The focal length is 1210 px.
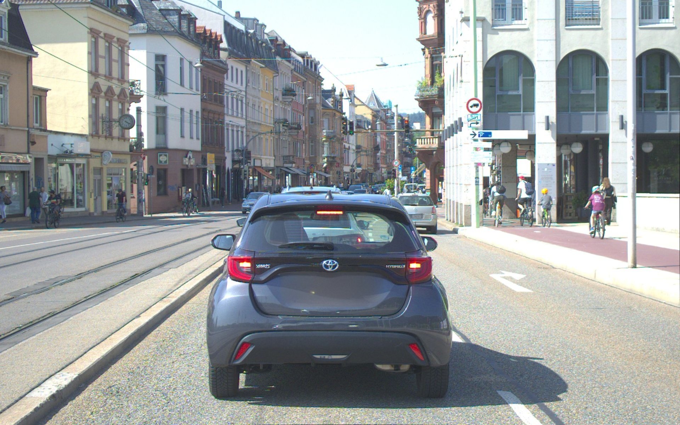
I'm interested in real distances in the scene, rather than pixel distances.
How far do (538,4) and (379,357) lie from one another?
4058 cm

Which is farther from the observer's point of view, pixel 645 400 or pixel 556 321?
pixel 556 321

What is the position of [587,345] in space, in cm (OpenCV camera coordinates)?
(249, 136, 1213)

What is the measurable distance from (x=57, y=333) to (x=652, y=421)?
6.45 metres

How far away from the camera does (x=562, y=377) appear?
10.1m

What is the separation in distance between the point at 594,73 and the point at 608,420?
40755mm

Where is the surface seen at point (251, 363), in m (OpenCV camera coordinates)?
(-0.58, 1.05, 8.26)

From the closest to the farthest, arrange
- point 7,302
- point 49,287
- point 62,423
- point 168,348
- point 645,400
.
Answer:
point 62,423 → point 645,400 → point 168,348 → point 7,302 → point 49,287

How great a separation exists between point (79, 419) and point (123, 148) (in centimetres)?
6600

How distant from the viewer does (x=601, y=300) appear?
17396mm

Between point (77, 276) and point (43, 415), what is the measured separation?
13.1 meters

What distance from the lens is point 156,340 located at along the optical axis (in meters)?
12.0

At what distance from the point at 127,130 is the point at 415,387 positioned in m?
66.7

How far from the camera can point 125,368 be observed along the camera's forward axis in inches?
397

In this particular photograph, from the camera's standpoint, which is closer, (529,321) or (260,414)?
(260,414)

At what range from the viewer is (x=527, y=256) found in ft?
90.6

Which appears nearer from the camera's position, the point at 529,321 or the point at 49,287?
the point at 529,321

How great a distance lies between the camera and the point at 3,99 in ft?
182

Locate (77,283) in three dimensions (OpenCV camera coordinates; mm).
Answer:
(-4062, 1170, 18942)

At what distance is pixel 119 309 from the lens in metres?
14.5

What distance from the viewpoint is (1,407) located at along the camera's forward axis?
7.94 m

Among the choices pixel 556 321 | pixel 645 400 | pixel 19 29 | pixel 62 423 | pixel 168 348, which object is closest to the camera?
pixel 62 423

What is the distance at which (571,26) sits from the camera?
154 ft
